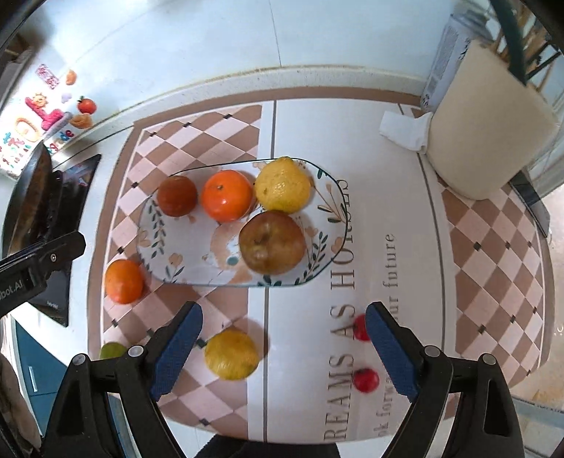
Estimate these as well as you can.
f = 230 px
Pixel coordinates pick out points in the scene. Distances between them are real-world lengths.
- est. distance the spot at pixel (224, 371) to the spot at pixel (130, 181): 355 mm
- estimated depth of the spot at pixel (224, 371): 182 mm
- farther from viewpoint the spot at pixel (313, 314) vs the spot at pixel (124, 137): the spot at pixel (124, 137)
- depth of the spot at pixel (342, 187): 285 mm
- the spot at pixel (96, 264) depth value: 299 mm
